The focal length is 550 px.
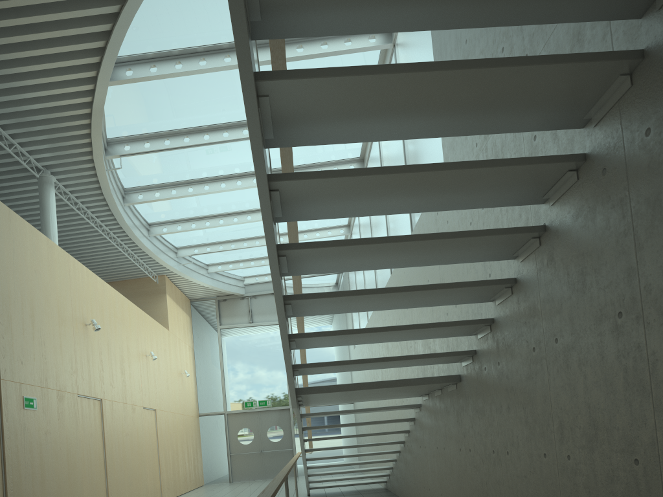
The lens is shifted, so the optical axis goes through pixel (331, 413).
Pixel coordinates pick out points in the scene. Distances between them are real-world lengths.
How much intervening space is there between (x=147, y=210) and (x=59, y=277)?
13.0 feet

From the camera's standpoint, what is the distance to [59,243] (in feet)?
35.2

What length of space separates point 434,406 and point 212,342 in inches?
466

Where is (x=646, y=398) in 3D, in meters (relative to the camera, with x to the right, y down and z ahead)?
(1.32, -0.06, 2.31)

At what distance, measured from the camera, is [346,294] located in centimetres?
352

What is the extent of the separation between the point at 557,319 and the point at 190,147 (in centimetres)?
726

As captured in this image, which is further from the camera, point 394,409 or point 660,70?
point 394,409

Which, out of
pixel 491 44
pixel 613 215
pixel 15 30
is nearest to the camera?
pixel 613 215

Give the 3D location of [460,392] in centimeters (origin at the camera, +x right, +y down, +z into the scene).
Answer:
(119, -19, 509)

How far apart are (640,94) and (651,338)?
966mm

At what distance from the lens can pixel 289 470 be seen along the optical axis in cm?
473

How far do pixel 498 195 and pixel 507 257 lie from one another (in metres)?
0.67

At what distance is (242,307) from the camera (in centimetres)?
1691

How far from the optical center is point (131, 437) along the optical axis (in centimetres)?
1017

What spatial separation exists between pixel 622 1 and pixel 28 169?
8220 mm

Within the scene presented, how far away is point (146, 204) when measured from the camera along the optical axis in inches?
422

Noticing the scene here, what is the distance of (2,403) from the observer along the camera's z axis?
234 inches

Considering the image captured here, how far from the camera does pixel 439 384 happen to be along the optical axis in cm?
507

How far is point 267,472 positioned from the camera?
54.8 ft

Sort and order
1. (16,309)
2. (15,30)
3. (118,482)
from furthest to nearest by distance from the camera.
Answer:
(118,482) → (16,309) → (15,30)

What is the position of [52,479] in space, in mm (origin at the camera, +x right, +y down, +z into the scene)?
(-3521, 834, 6932)

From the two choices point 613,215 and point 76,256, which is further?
point 76,256

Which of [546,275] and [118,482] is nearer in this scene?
[546,275]
